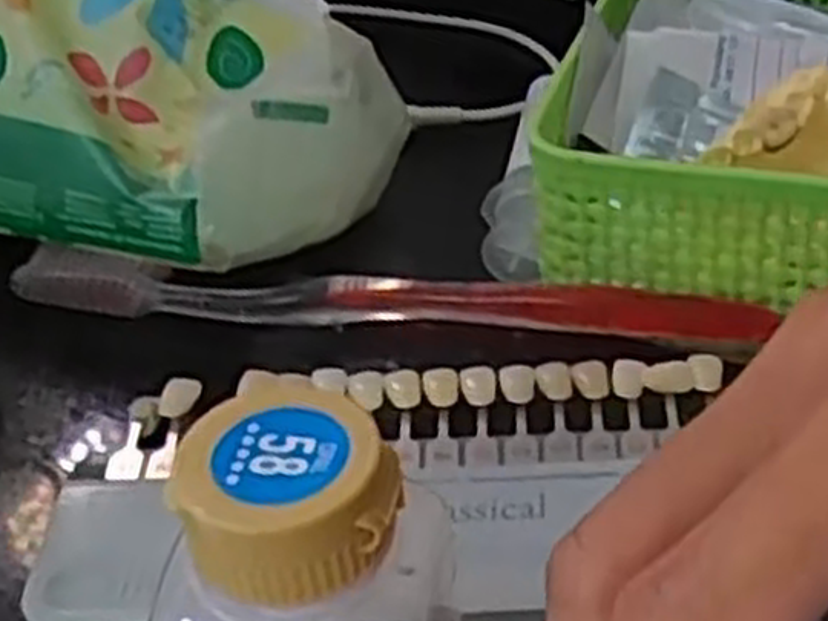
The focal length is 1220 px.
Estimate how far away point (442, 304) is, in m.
0.30
